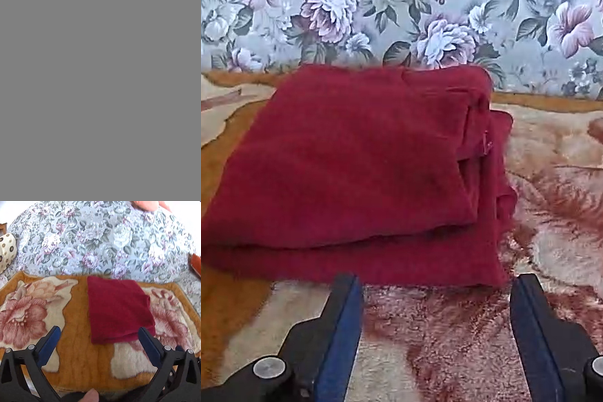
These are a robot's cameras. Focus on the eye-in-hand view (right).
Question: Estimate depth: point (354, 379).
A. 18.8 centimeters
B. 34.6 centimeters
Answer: A. 18.8 centimeters

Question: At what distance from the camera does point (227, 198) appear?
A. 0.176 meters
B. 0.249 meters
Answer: B. 0.249 meters

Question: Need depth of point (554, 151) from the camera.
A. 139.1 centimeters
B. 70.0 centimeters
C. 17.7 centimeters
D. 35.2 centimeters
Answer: D. 35.2 centimeters

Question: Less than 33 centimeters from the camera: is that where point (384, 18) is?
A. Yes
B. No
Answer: B. No

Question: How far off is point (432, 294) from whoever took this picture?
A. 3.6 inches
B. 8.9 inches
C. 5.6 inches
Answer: B. 8.9 inches

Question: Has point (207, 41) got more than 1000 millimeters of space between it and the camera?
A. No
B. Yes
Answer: A. No

